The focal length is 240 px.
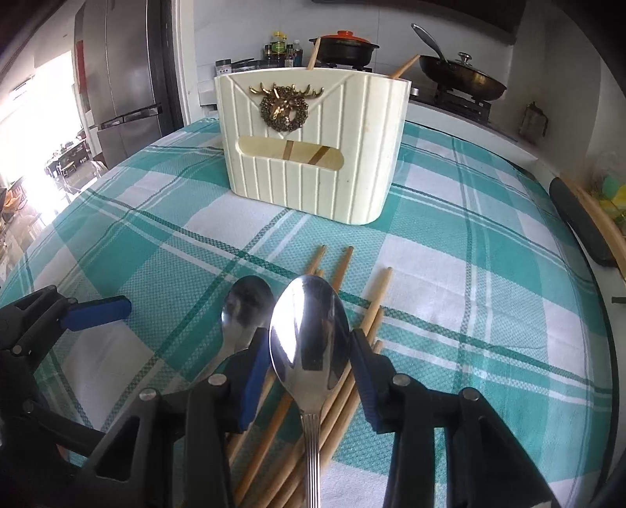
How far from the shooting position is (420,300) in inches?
6.03

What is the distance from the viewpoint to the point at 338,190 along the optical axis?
18.0 centimetres

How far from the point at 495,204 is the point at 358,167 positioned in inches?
9.63

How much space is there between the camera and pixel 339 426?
3.97 inches

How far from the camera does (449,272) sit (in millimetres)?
170

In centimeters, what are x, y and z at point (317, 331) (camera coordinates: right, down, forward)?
(0.4, 2.9, 11.2)

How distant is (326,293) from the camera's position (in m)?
0.12

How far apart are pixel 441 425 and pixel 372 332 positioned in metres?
0.08

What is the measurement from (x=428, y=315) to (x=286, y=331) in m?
0.10

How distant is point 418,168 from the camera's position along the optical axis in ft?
0.96

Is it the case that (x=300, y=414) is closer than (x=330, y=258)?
Yes

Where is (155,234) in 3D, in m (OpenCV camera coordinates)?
(-0.148, -0.034, 0.197)

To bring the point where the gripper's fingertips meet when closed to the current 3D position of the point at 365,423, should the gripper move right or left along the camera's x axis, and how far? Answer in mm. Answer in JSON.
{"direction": "right", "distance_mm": 28}

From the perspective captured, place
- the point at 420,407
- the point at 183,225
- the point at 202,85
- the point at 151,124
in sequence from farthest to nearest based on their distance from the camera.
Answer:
the point at 151,124 > the point at 202,85 > the point at 183,225 > the point at 420,407

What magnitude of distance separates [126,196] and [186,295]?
224mm

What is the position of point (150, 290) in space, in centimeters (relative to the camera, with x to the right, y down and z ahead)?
(-12.0, 1.5, 15.5)

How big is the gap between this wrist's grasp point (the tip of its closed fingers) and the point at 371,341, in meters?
0.04

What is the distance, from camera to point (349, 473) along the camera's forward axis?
86 mm

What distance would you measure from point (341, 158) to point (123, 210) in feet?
0.86

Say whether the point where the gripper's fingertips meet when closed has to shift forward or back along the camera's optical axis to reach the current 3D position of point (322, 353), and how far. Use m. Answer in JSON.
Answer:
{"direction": "back", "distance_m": 0.020}

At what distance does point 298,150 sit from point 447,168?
273 mm

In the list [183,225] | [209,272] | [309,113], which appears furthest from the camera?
[183,225]

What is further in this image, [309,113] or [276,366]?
[309,113]

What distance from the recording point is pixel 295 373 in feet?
0.35

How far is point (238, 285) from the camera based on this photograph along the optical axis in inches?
5.31

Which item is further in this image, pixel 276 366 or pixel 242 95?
pixel 242 95

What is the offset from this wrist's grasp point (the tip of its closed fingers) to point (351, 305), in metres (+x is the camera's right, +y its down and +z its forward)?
(0.026, -0.014, 0.022)
